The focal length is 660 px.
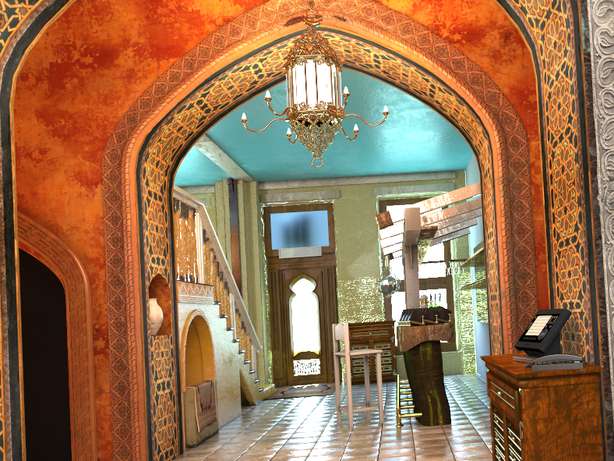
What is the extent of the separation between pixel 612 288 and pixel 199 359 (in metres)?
6.94

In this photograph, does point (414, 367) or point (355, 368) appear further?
point (355, 368)

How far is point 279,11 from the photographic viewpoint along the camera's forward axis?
6935 mm

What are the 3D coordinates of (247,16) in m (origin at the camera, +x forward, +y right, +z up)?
(7.01, -0.58, 2.09)

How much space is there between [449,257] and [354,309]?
237cm

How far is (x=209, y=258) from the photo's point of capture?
985 cm

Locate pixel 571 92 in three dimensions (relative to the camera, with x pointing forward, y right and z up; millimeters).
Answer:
(3685, 1492, 800)

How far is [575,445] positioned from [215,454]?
4990 mm

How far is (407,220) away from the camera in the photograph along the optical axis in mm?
7496

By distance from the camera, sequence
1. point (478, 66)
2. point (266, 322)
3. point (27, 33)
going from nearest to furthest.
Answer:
1. point (27, 33)
2. point (478, 66)
3. point (266, 322)

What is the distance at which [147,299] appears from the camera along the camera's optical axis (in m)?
7.12

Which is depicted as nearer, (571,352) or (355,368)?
(571,352)

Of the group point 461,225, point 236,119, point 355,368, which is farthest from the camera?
point 355,368

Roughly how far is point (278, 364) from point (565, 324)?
1107 cm

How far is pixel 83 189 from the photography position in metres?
7.11

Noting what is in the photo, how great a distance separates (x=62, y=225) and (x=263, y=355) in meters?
7.65

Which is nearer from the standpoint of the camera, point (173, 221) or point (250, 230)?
point (173, 221)

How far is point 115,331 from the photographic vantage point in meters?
6.87

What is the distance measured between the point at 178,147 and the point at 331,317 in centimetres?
741

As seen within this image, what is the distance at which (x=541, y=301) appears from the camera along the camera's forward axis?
6.35 m

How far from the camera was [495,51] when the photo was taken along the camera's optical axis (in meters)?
6.74

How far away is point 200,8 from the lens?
7.10 meters

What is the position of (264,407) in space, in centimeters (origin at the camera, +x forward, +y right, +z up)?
(1120, -65, -296)
